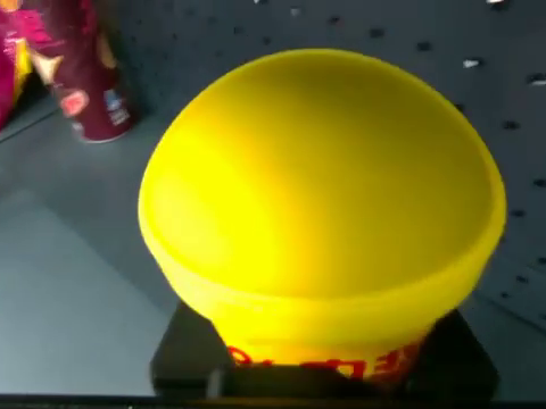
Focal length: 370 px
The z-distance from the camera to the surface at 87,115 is 36.9 cm.
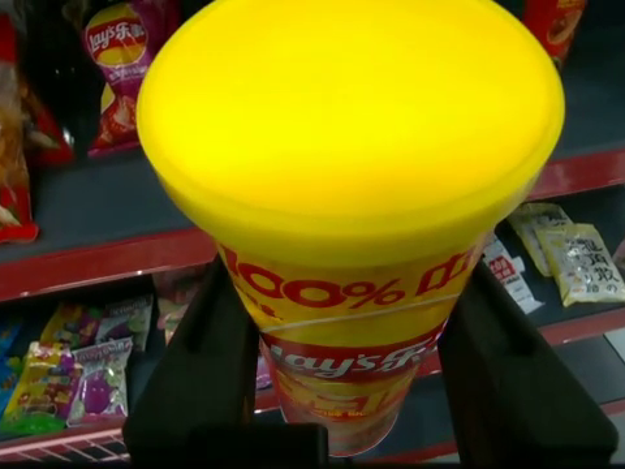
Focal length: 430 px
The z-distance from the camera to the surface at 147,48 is 49.8 cm.
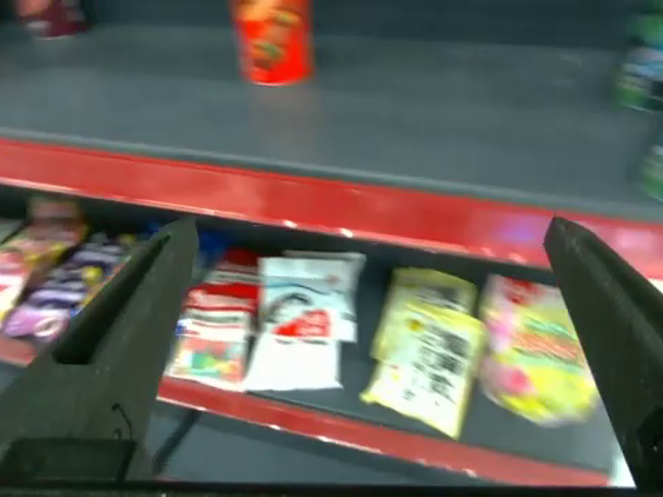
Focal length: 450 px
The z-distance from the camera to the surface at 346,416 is 65.1 cm.
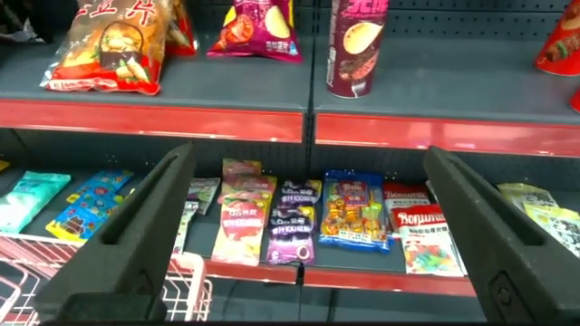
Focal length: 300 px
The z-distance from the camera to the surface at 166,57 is 51.2 cm.
